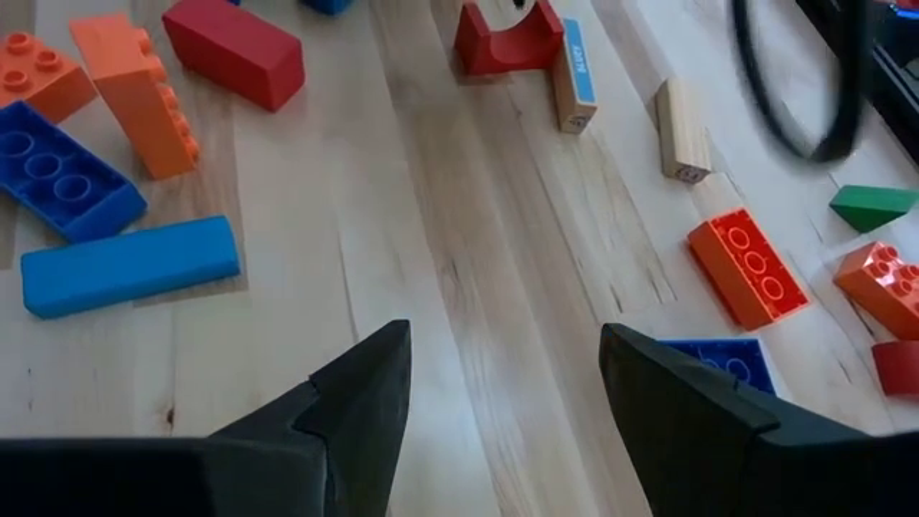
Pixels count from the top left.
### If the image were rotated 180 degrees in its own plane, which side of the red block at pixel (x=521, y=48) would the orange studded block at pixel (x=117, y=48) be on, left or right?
right

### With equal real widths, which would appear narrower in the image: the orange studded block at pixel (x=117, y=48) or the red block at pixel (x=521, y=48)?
the red block

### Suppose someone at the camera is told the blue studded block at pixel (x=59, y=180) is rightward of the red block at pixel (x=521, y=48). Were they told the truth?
no

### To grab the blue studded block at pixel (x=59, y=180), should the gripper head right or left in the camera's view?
left

